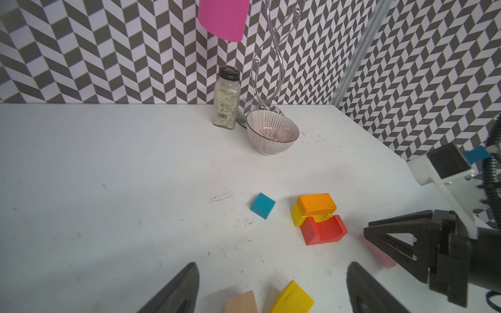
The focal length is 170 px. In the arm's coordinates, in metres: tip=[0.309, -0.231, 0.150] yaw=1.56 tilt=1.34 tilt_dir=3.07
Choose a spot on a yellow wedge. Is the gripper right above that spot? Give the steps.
Yellow wedge: pixel (293, 298)
Going straight down, the gripper lands: below the picture
Gap right in the picture ≈ 0.055 m
Gap up in the picture ≈ 0.022 m
Picture right, in the arm's axes = (cos(yaw), sin(yaw)) = (cos(1.56), sin(1.56)) = (0.011, 1.000)
Picture up, in the arm's axes = (-sin(yaw), cos(yaw)) = (-1.000, 0.011)
Move = gap right * picture right + gap up * picture up = 0.055 * (0.011, 1.000) + 0.022 * (-1.000, 0.011) = (-0.021, 0.055) m
Goal = tip + move = (0.309, -0.231) + (-0.021, 0.055) = (0.288, -0.176) m
Distance to move = sqrt((-0.021)^2 + 0.055^2) = 0.059 m
Lined up (within 0.02 m)? 0.059 >= 0.02, so no
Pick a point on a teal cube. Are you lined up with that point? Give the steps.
Teal cube: pixel (262, 205)
Going straight down, the gripper lands: below the picture
Gap right in the picture ≈ 0.022 m
Gap up in the picture ≈ 0.138 m
Picture right, in the arm's axes = (cos(yaw), sin(yaw)) = (cos(1.56), sin(1.56)) = (0.011, 1.000)
Picture up, in the arm's axes = (-sin(yaw), cos(yaw)) = (-1.000, 0.011)
Move = gap right * picture right + gap up * picture up = 0.022 * (0.011, 1.000) + 0.138 * (-1.000, 0.011) = (-0.138, 0.024) m
Goal = tip + move = (0.309, -0.231) + (-0.138, 0.024) = (0.171, -0.207) m
Distance to move = sqrt((-0.138)^2 + 0.024^2) = 0.140 m
Lined up (within 0.02 m)? 0.140 >= 0.02, so no
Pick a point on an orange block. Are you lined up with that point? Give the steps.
Orange block: pixel (316, 204)
Going straight down, the gripper lands: below the picture
Gap right in the picture ≈ 0.099 m
Gap up in the picture ≈ 0.136 m
Picture right, in the arm's axes = (cos(yaw), sin(yaw)) = (cos(1.56), sin(1.56)) = (0.011, 1.000)
Picture up, in the arm's axes = (-sin(yaw), cos(yaw)) = (-1.000, 0.011)
Move = gap right * picture right + gap up * picture up = 0.099 * (0.011, 1.000) + 0.136 * (-1.000, 0.011) = (-0.135, 0.100) m
Goal = tip + move = (0.309, -0.231) + (-0.135, 0.100) = (0.174, -0.131) m
Distance to move = sqrt((-0.135)^2 + 0.100^2) = 0.168 m
Lined up (within 0.02 m)? 0.168 >= 0.02, so no
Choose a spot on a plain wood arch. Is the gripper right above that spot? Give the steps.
Plain wood arch: pixel (240, 302)
Going straight down, the gripper lands: below the picture
Gap right in the picture ≈ -0.001 m
Gap up in the picture ≈ 0.015 m
Picture right, in the arm's axes = (cos(yaw), sin(yaw)) = (cos(1.56), sin(1.56)) = (0.011, 1.000)
Picture up, in the arm's axes = (-sin(yaw), cos(yaw)) = (-1.000, 0.011)
Move = gap right * picture right + gap up * picture up = -0.001 * (0.011, 1.000) + 0.015 * (-1.000, 0.011) = (-0.015, -0.001) m
Goal = tip + move = (0.309, -0.231) + (-0.015, -0.001) = (0.294, -0.232) m
Distance to move = sqrt((-0.015)^2 + (-0.001)^2) = 0.015 m
Lined up (within 0.02 m)? 0.015 < 0.02, so yes
